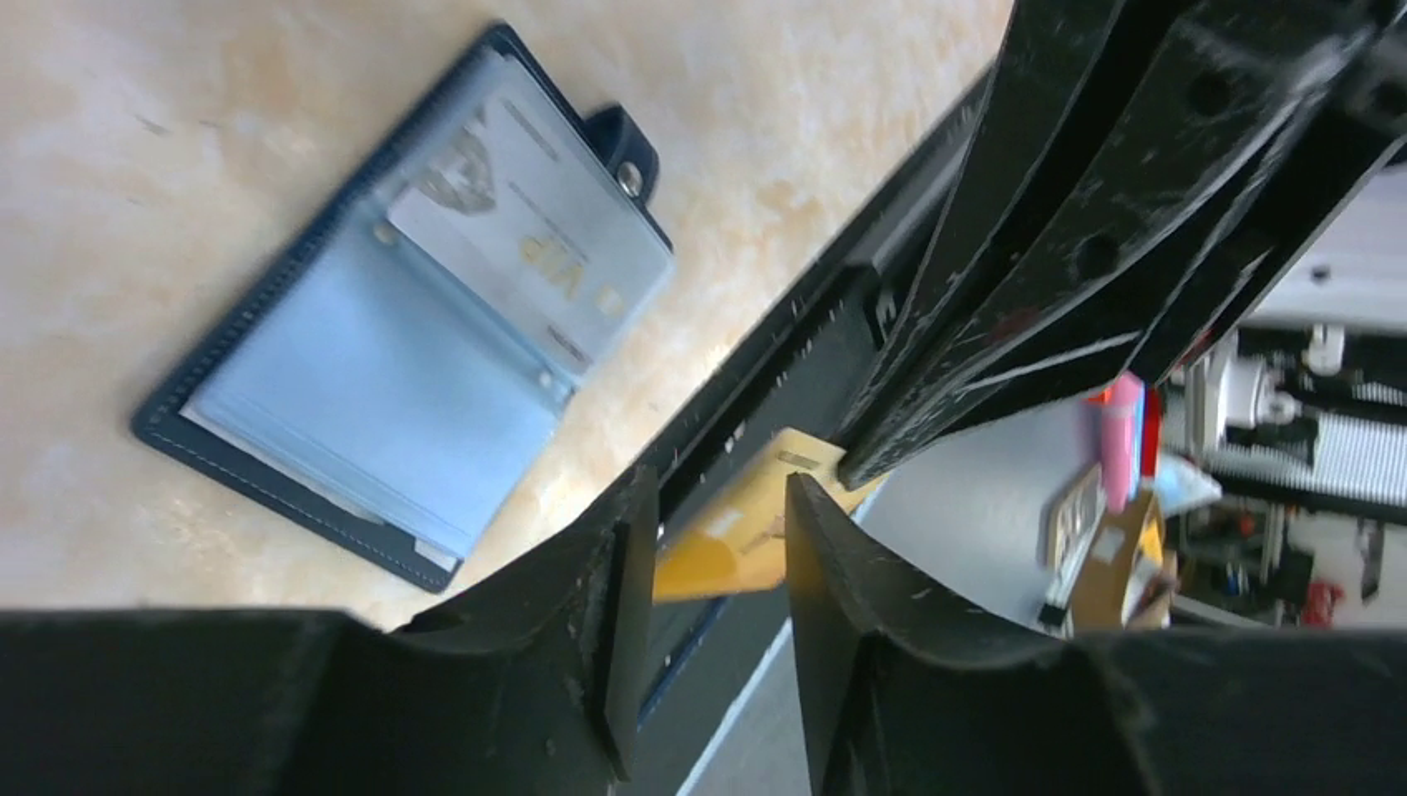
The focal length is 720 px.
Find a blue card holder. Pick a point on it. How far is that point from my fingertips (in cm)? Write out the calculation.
Where the fingertips would meet: at (715, 491), depth ≈ 14.9 cm
Blue card holder: at (500, 390), depth ≈ 23.6 cm
Ahead = object depth − fingertip depth = 23.6 − 14.9 = 8.7 cm
Right of the fingertips ≈ -7.1 cm
Down from the fingertips ≈ -2.2 cm
Distance = √(ahead² + right² + down²) = √(8.7² + (-7.1)² + (-2.2)²) = 11.4 cm
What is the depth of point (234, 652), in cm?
3.3
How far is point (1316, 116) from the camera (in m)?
0.128
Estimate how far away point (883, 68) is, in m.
0.395
